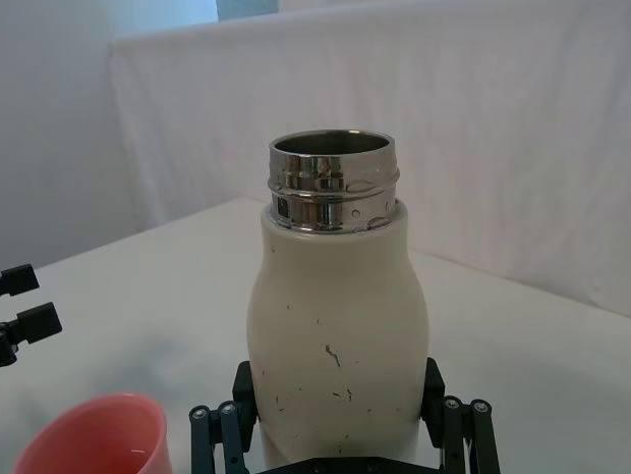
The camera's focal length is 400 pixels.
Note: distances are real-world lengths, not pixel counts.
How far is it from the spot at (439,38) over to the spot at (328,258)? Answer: 38.7 cm
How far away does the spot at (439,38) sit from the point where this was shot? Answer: 41.5 cm
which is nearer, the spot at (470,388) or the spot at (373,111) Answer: the spot at (470,388)
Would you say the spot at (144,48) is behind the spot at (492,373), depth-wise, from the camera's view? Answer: yes
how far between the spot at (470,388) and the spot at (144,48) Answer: 81.4 cm
